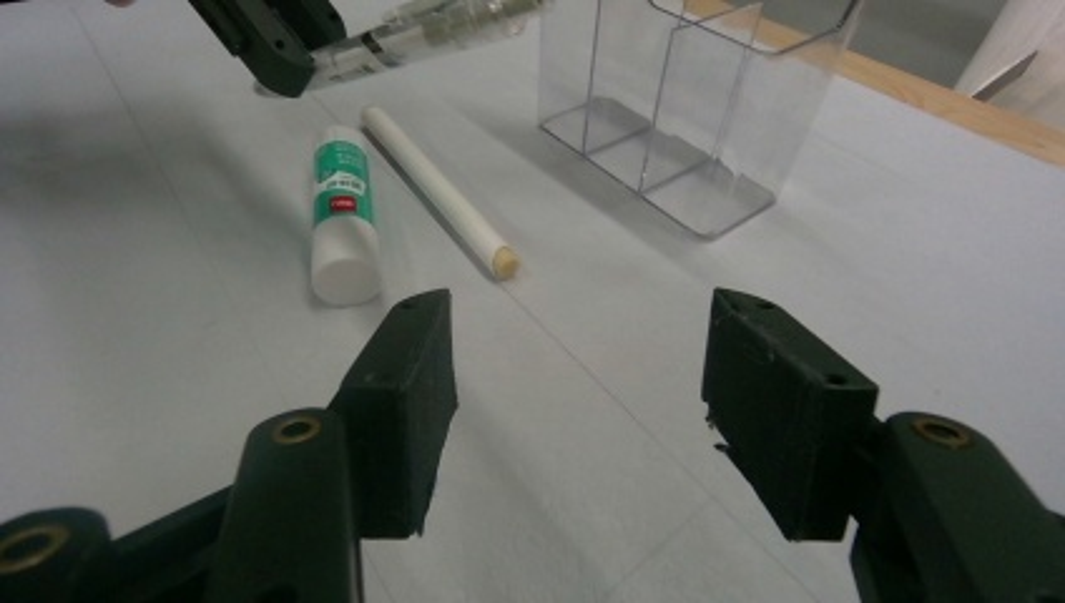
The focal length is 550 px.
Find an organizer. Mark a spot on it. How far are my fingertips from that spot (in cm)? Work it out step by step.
Where the fingertips would meet: at (574, 332), depth: about 11.2 cm
Organizer: at (681, 84), depth: about 21.7 cm
Forward = object depth - fingertip depth = 21.7 - 11.2 = 10.5 cm
Right of the fingertips: about 5.1 cm
Down from the fingertips: about -9.3 cm
Straight-line distance = sqrt(forward^2 + right^2 + down^2) = sqrt(10.5^2 + 5.1^2 + (-9.3)^2) = 14.9 cm
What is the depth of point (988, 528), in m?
0.051
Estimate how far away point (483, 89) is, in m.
0.340
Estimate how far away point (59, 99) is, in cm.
31.4
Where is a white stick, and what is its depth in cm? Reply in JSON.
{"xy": [483, 239], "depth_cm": 22.7}
